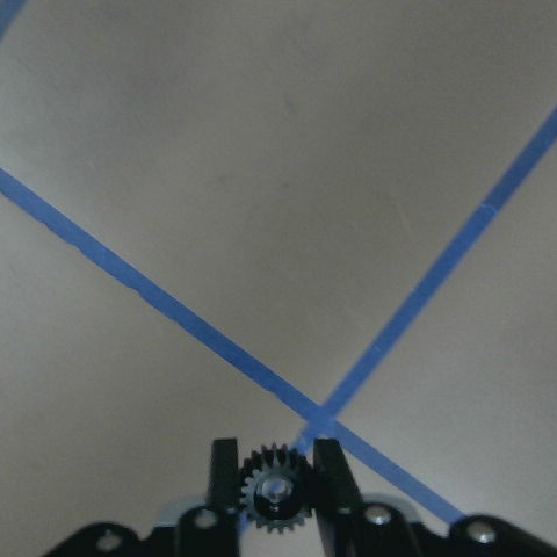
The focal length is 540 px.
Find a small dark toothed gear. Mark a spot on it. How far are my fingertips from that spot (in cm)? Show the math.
Where the fingertips would meet: at (275, 472), depth: about 16.0 cm
Small dark toothed gear: at (275, 475), depth: about 14.0 cm
Forward = object depth - fingertip depth = 14.0 - 16.0 = -2.0 cm
Right of the fingertips: about -0.1 cm
Down from the fingertips: about -0.6 cm
Distance = sqrt(forward^2 + right^2 + down^2) = sqrt((-2.0)^2 + (-0.1)^2 + (-0.6)^2) = 2.1 cm
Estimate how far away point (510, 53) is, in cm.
25.3
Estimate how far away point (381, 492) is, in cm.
28.6
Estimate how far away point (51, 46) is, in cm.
25.4
